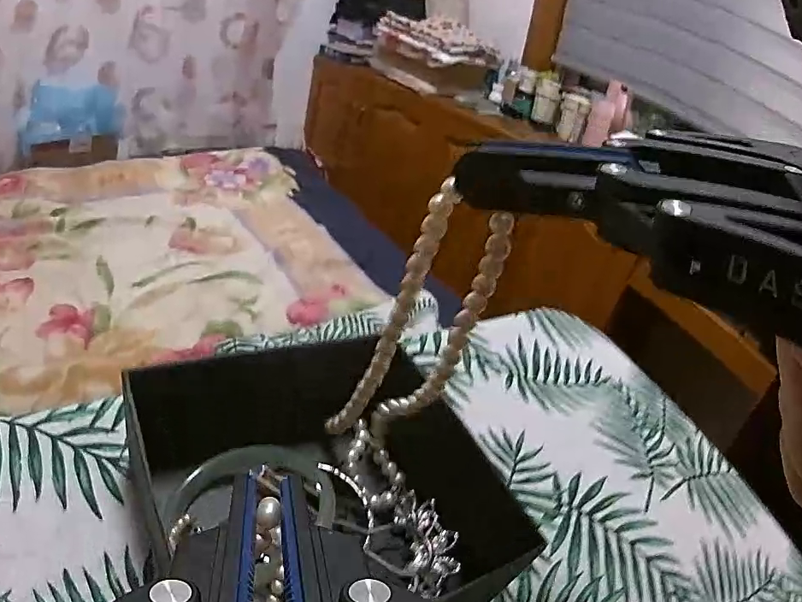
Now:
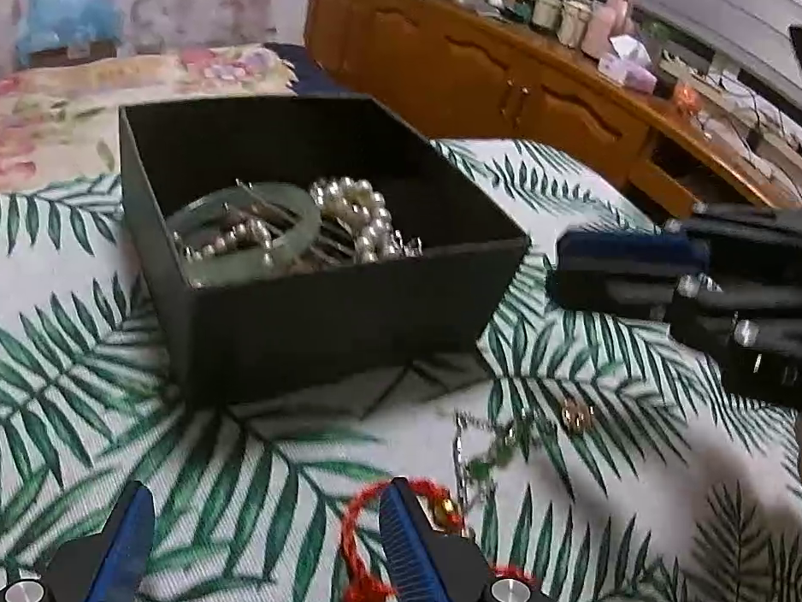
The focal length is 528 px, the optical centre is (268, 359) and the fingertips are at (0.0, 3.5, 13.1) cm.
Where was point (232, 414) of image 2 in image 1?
out of view
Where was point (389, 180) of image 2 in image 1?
[405, 428]
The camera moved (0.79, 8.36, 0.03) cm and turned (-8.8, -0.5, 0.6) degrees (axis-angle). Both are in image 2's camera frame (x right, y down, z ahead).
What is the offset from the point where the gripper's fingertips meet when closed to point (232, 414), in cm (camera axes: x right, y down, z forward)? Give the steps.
In image 1: out of view, so can't triangulate
Depth by eye ~ 17.8 cm
Right of the camera = (x - centre x) * depth / focal length = (232 - 268) * 17.8 / 528 = -1.2 cm
Down from the camera = (y - centre y) * depth / focal length = (414 - 359) * 17.8 / 528 = 1.9 cm
From the fingertips = (right, down, depth) - fingertips = (-1.2, 1.9, 17.8) - (0.0, 3.5, 13.1) = (-1.2, -1.6, 4.7) cm
Would closing now pinch that exact spot? no
